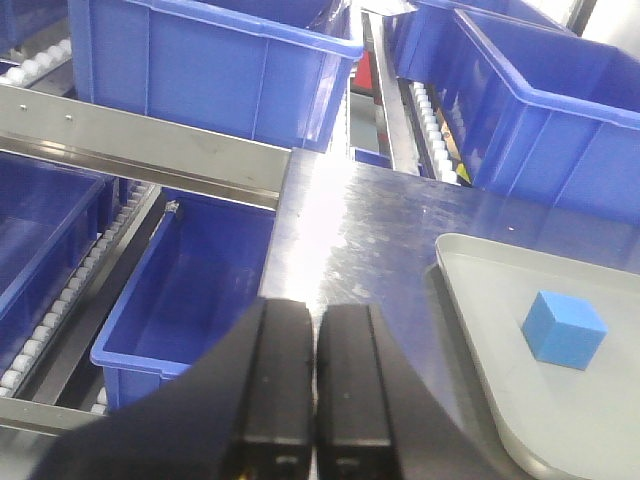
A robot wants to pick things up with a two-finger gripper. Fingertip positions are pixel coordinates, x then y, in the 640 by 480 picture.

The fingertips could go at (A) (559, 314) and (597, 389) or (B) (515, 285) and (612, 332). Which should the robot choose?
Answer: A

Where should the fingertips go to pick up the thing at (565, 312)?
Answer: [[506, 330], [605, 359]]

